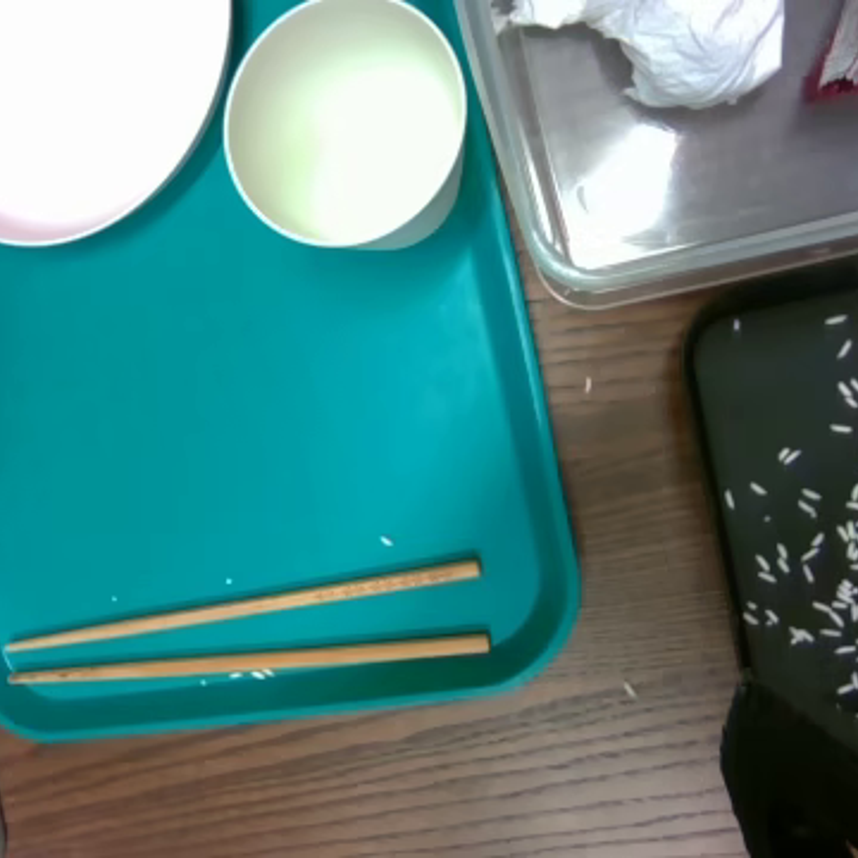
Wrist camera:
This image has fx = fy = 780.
The remaining forward travel before the fingers are even with the white cup is 0.189 metres.
The remaining forward travel before the fingers are even with the thin wooden chopstick located at (x=461, y=570) is 0.196 metres.
The lateral correction needed for the thin wooden chopstick located at (x=461, y=570) is to the right.
The alignment correction needed for the white cup in the tool frame is 0.002 metres to the left and 0.062 metres up.
